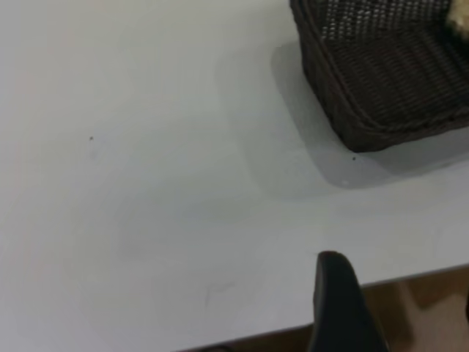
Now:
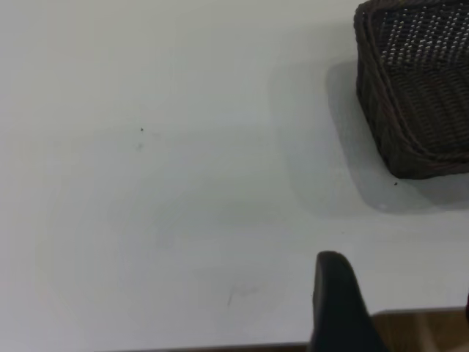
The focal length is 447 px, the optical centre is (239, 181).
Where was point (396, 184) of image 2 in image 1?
[354, 158]
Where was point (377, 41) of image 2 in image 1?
[315, 18]
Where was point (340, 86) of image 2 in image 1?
[286, 68]
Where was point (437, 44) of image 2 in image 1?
[376, 13]
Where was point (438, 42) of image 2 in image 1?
[376, 11]
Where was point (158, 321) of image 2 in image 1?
[136, 335]
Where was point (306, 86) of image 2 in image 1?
[253, 73]
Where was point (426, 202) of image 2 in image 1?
[385, 172]
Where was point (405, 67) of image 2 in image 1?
[347, 41]
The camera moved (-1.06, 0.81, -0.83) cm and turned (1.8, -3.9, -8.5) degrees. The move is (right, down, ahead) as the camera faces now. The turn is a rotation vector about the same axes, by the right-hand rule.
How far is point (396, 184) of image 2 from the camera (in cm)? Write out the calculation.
Match in image 1: (354, 158)
Lens distortion: small
Corrected for the turn = (354, 158) rotated by (-1.8, 3.9, 8.5) degrees = (388, 192)
Shift in x = 388 - 396 = -8 px, too small to triangulate
Estimated depth ≈ 47.2 cm
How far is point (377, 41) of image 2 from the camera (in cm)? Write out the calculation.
Match in image 1: (315, 18)
Lens distortion: small
Corrected for the turn = (315, 18) rotated by (-1.8, 3.9, 8.5) degrees = (368, 47)
Shift in x = 368 - 377 = -9 px, too small to triangulate
Estimated depth ≈ 48.4 cm
